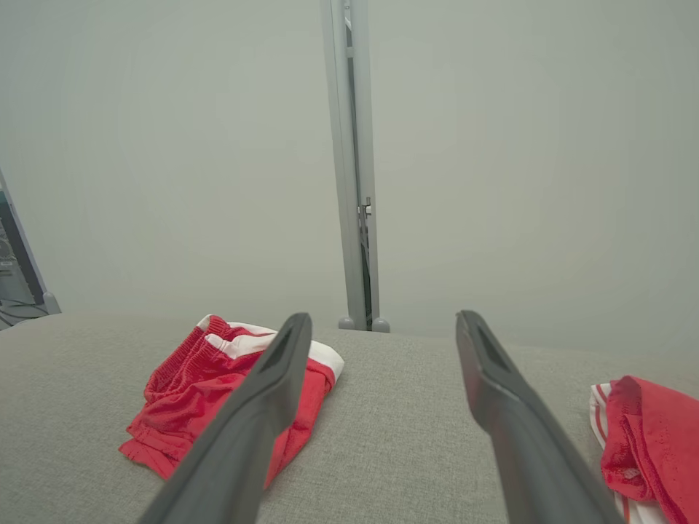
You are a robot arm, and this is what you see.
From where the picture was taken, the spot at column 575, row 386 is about 32.5 cm away.
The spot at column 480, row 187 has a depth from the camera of 62.8 cm.
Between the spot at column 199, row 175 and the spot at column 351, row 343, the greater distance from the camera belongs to the spot at column 199, row 175.
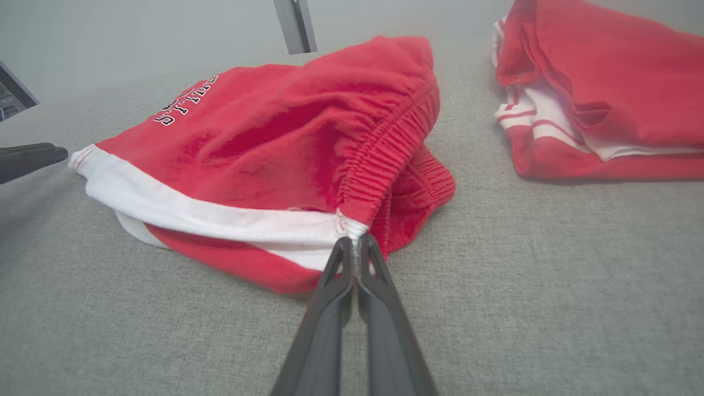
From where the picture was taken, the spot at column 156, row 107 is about 29.5 cm away.
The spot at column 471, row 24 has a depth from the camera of 54.9 cm.
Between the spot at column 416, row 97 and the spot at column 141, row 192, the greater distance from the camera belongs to the spot at column 141, row 192.
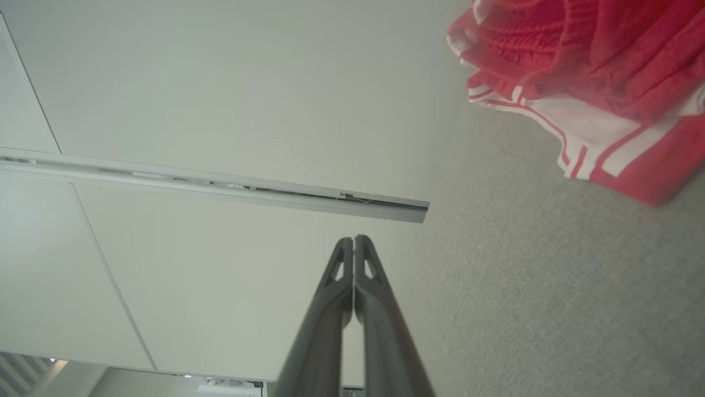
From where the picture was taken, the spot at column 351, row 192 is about 73.6 cm away.
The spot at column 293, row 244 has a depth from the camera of 80.7 cm.
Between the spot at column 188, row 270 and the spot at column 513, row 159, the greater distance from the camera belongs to the spot at column 188, row 270.
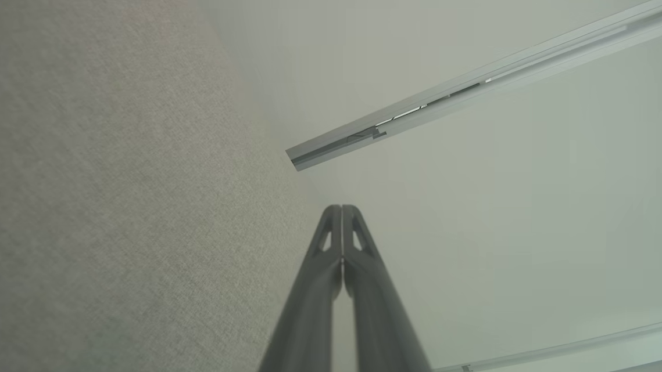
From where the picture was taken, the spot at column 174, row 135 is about 21.8 cm away.
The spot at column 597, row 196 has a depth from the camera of 72.4 cm.
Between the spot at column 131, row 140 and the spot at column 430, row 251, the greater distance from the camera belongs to the spot at column 430, row 251.
